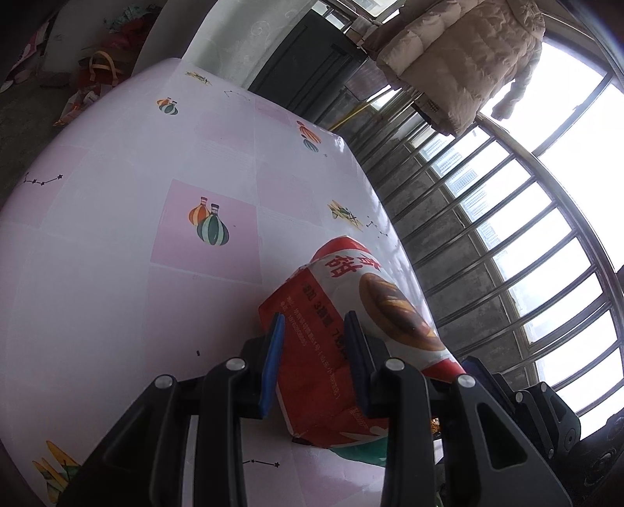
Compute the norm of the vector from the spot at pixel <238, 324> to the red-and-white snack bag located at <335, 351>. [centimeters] Around 8.3 centimeters, point to point.
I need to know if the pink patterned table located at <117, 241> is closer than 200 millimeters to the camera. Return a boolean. True
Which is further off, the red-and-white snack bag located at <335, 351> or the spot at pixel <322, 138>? My answer is the spot at pixel <322, 138>.
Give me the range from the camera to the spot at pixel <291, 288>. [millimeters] Maybe 149 millimeters.
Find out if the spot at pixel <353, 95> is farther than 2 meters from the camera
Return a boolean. False
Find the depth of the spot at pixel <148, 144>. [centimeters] About 18.4 centimeters.
